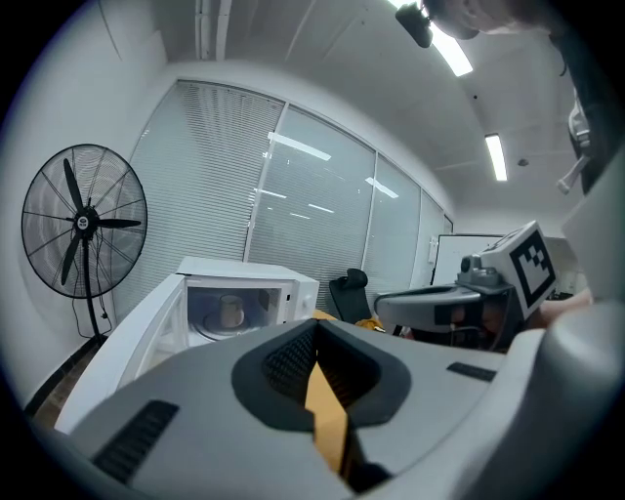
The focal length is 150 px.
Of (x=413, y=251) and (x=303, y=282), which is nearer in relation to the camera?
(x=303, y=282)

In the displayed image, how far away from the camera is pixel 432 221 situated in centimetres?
222.2

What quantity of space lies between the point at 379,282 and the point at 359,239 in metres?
0.604

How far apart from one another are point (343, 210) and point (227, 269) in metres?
1.131

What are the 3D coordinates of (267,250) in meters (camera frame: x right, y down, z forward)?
(-0.346, 0.009, 1.054)

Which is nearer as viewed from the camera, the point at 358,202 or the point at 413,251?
the point at 358,202

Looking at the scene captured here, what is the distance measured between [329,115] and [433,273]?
8.972 ft

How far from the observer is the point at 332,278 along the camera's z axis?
4.340 feet

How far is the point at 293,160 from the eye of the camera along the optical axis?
109.1 centimetres

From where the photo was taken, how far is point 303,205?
1155 millimetres

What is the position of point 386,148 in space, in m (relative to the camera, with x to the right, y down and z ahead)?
(0.935, -1.306, 1.585)

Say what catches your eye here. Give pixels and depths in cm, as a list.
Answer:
- cup [231, 311]: 42.3 cm

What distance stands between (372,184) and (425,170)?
1644 mm

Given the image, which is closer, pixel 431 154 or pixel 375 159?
pixel 375 159

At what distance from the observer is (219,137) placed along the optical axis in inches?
32.54

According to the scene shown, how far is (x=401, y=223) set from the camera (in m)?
1.752

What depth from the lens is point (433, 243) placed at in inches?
88.43

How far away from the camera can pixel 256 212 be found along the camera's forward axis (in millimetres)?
1003
